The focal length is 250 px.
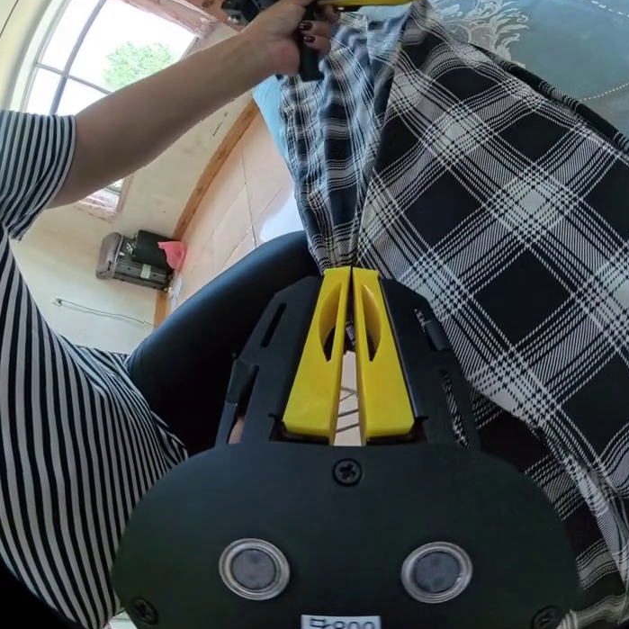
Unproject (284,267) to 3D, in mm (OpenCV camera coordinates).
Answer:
(-29, -44, 239)

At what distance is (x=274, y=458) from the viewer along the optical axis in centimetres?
5.3

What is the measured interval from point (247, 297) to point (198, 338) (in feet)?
0.239

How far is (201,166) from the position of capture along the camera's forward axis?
7.300ft

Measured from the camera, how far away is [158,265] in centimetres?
255.2

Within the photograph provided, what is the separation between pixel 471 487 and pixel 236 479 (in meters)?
0.051

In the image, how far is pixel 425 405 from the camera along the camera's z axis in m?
0.064

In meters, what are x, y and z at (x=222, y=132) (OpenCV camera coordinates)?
(-0.950, -1.698, 1.977)

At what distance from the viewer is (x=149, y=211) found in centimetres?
242.1

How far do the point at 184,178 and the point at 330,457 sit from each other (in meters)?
2.992

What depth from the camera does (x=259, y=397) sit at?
70 millimetres

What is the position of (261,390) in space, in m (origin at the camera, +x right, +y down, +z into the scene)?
(-0.015, 0.022, 0.072)

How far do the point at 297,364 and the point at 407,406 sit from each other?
0.034 metres

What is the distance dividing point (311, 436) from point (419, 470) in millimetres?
29

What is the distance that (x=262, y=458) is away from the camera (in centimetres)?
5.3

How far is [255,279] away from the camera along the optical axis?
9.67 inches

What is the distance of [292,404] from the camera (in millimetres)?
69
